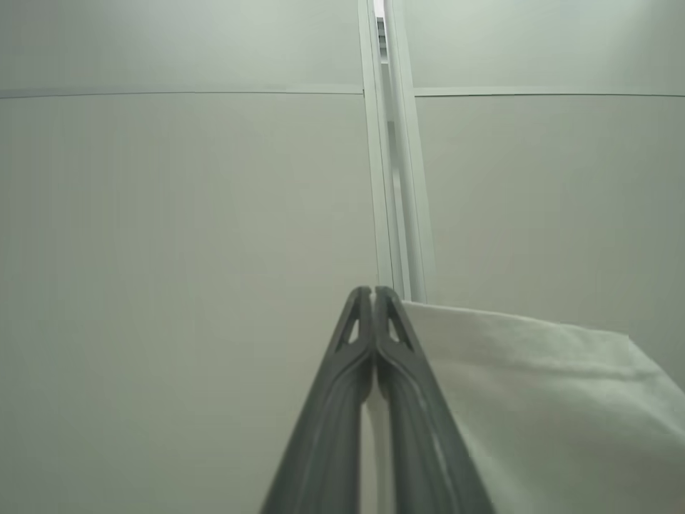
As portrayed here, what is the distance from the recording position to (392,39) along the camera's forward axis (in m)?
0.463

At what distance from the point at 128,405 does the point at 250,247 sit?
20.2 cm

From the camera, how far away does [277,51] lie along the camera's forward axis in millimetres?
479

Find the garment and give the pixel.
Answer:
(563, 400)

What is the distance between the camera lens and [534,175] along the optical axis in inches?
16.97

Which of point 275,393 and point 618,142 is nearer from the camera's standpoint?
point 275,393

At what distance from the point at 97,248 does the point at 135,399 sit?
17.7 centimetres

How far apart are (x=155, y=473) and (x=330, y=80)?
0.488m

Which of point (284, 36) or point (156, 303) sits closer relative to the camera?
point (156, 303)

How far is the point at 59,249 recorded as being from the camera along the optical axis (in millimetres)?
418

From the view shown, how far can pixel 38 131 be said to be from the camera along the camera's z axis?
45.4 centimetres

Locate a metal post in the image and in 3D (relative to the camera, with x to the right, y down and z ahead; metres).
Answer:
(394, 178), at (0.067, -0.099, 0.440)

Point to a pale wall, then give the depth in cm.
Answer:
(135, 215), 42.9 cm

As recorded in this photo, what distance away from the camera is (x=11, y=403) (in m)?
0.362

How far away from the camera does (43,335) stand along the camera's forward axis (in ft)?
1.266

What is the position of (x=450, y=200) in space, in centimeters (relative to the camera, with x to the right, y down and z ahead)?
(13.5, -7.1, 42.8)

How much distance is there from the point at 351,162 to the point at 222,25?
251mm

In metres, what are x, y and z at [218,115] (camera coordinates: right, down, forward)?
(-0.153, -0.177, 0.459)

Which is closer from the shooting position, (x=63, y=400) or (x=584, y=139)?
(x=63, y=400)

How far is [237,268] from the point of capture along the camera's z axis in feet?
1.342
